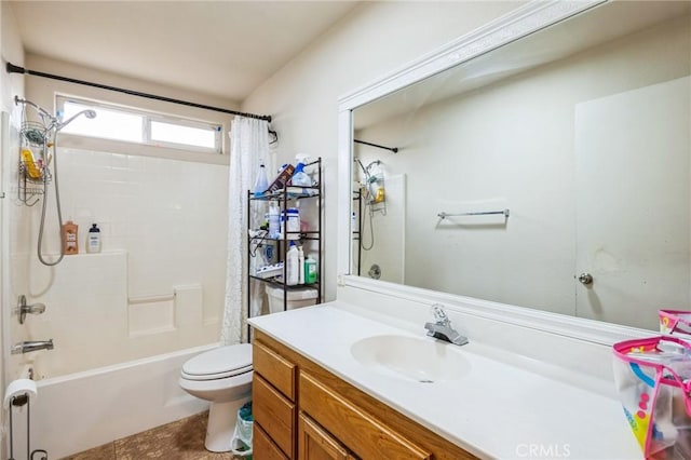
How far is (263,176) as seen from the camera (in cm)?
215

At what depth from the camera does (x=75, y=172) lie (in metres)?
2.24

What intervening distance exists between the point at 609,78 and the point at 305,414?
1583mm

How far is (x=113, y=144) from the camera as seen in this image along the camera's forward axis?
94.6 inches

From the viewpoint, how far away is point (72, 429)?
5.82ft

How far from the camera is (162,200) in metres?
2.57

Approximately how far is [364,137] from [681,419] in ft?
4.96

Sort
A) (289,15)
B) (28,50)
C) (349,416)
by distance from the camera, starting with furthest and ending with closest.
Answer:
(28,50)
(289,15)
(349,416)

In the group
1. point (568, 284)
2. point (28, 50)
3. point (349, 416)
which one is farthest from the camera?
point (28, 50)

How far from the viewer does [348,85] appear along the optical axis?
169cm

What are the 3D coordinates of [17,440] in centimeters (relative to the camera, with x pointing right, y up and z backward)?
(-175, -112, -162)

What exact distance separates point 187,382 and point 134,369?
0.59 meters

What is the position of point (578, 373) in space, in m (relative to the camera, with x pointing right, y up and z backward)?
(0.66, -0.40, -0.86)

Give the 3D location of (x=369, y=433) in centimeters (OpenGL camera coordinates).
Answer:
(7, -55, -82)

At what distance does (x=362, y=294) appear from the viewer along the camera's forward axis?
5.16ft

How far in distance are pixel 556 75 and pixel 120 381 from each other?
9.25ft

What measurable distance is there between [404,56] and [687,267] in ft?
4.12

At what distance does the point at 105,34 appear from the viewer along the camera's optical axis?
1872mm

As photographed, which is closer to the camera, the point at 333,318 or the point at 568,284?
the point at 568,284

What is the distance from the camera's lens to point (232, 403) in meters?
1.82

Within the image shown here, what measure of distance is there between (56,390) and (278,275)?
4.58 ft

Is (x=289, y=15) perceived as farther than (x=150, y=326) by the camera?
No

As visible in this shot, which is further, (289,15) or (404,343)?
(289,15)
